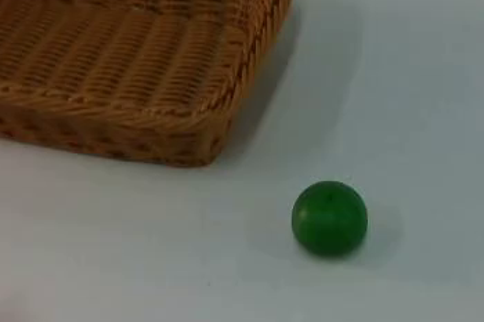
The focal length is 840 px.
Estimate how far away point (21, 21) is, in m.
0.625
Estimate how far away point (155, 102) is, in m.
0.556
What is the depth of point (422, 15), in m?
0.621
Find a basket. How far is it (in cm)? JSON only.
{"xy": [58, 32], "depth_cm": 61.3}
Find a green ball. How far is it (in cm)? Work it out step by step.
Pixel: (328, 219)
Edges: (292, 219), (367, 219)
Size in pixels = 367 - 292 = 75 px
Real size ≈ 4.1 cm
Depth = focal length · real size / size in pixels = 840 · 4.1 / 75 = 45.9 cm
